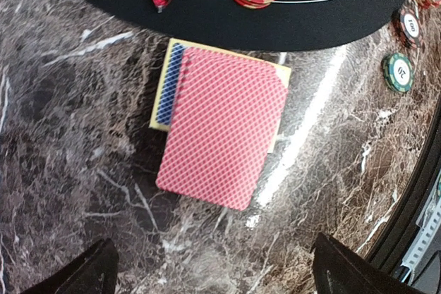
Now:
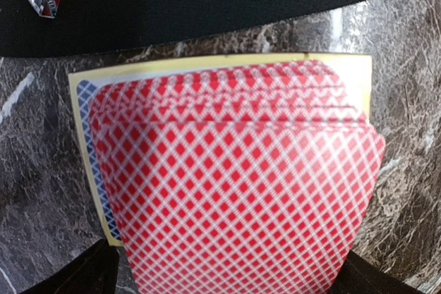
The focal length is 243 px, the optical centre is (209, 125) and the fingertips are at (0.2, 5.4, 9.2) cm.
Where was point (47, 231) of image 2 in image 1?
[84, 130]
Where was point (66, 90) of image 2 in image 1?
[152, 47]
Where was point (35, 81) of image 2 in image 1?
[132, 37]
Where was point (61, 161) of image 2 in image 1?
[127, 83]
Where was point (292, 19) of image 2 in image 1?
[263, 51]
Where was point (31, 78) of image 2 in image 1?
[129, 34]
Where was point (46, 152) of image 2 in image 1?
[119, 76]
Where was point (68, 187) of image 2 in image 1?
[123, 100]
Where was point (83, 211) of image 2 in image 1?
[126, 117]
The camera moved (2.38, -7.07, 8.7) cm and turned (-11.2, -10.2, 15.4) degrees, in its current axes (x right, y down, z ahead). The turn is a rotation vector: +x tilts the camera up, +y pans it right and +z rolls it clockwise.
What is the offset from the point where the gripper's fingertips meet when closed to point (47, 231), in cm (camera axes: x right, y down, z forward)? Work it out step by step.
Match in image 1: (84, 130)
Lens distortion: too large to triangulate
Depth by eye ≈ 10.8 cm
Right of the camera ≈ -9.3 cm
Down from the camera ≈ 6.1 cm
Offset = (right, down, depth) - fingertips = (-9.3, 6.1, 10.8) - (0.2, 5.4, 9.2) = (-9.5, 0.7, 1.6) cm
If I closed now, would that point be between the fingertips? no
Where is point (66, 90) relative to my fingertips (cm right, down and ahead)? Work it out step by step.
Match in image 1: (152, 47)
Lens distortion: too large to triangulate
Depth by eye ≈ 8.5 cm
Right of the camera ≈ -5.8 cm
Down from the camera ≈ -1.4 cm
Offset = (right, down, depth) - fingertips = (-5.8, -1.4, 8.5) - (0.2, 5.4, 9.2) = (-6.0, -6.8, -0.7) cm
If I closed now, would that point be between the fingertips? no
